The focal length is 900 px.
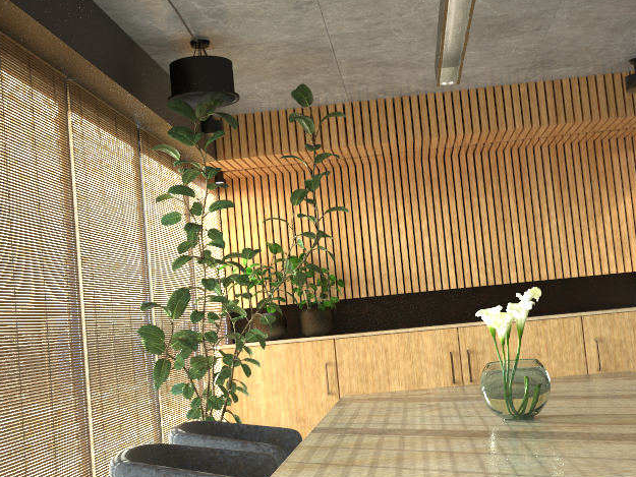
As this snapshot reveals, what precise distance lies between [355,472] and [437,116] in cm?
638

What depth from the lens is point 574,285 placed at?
963cm

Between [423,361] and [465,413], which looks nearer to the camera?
[465,413]

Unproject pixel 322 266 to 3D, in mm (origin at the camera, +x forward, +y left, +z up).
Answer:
(9737, -45, -308)

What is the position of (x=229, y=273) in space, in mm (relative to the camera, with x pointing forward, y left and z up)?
(9837, 961, -376)

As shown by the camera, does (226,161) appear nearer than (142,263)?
No

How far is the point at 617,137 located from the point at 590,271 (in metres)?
1.44

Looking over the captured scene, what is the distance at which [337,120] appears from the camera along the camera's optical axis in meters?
8.95

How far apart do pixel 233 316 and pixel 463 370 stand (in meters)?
2.66

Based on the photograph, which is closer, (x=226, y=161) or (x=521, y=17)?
(x=521, y=17)

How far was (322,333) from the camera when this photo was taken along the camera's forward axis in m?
9.25

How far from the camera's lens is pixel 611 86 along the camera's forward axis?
332 inches

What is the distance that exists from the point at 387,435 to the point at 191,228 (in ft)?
10.8

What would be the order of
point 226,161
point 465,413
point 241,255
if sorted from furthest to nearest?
1. point 226,161
2. point 241,255
3. point 465,413

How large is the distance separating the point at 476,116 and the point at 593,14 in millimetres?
2028

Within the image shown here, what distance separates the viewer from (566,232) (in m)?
9.53

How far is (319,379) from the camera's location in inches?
356

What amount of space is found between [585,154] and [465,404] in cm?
569

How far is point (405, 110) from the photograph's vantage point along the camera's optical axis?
8631mm

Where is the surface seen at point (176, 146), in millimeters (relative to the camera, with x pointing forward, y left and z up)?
(8011, 1247, 808)

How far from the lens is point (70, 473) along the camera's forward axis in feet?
16.8

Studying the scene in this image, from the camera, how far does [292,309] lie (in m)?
9.93

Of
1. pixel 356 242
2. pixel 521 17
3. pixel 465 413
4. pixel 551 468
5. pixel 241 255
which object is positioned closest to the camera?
pixel 551 468
